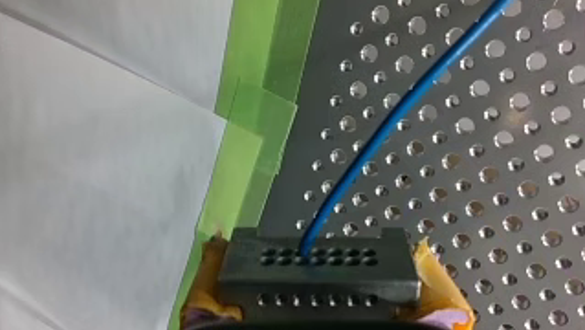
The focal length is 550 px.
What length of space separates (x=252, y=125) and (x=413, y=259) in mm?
223

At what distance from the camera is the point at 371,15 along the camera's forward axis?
289 mm

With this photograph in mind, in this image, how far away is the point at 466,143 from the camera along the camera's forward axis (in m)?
0.285

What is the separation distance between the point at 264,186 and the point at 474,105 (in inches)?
5.21

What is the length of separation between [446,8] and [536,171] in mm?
93

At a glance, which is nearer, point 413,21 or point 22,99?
point 413,21

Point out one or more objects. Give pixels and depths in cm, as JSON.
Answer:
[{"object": "dark connector", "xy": [318, 266], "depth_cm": 11.9}]

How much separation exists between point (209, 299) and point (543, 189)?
8.41 inches

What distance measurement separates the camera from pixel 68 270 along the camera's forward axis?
449mm

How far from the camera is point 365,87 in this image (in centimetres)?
30.1

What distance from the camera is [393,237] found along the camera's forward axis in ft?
0.422

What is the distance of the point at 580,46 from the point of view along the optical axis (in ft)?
0.831

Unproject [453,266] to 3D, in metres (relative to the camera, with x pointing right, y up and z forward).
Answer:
(0.091, -0.057, 0.306)

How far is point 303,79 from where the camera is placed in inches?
12.31

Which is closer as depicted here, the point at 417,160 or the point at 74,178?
the point at 417,160

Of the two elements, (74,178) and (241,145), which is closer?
(241,145)

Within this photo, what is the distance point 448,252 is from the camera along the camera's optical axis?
11.91 inches

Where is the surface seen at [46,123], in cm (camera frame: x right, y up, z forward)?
(-17.9, 3.0, 41.1)
